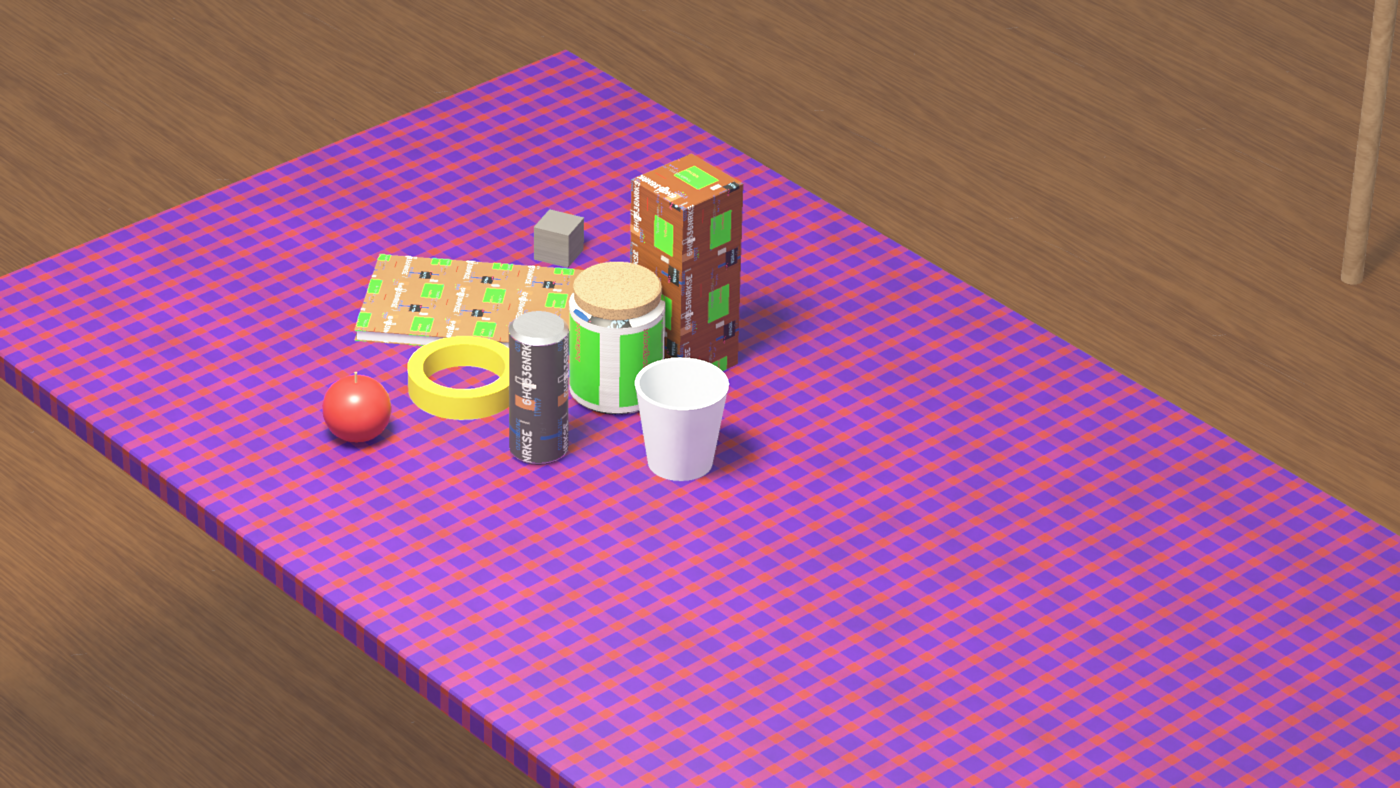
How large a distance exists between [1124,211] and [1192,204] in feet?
0.309

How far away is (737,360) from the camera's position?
12.795 feet

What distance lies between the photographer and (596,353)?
3790 millimetres

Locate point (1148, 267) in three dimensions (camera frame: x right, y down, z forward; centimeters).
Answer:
(57.8, -16.3, 543.2)

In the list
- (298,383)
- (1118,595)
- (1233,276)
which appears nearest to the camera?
(1118,595)

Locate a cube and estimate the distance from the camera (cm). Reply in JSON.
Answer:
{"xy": [558, 238], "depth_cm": 402.5}

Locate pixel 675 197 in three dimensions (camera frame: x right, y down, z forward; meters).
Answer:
(-0.022, -0.176, 3.771)

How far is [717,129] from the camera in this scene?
5.705 metres

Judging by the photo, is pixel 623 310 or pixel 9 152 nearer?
pixel 623 310

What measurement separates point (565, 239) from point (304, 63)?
1.884 m

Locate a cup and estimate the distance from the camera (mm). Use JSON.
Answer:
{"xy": [681, 415], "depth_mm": 3692}

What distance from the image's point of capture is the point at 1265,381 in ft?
17.108

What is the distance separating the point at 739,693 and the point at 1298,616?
1.617ft

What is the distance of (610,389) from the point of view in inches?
149.91

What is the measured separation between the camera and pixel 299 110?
5724mm

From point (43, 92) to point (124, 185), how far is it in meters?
0.279

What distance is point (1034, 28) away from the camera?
5.961 metres

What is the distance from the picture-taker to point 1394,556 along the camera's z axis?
12.044 ft

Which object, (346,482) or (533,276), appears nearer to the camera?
(346,482)
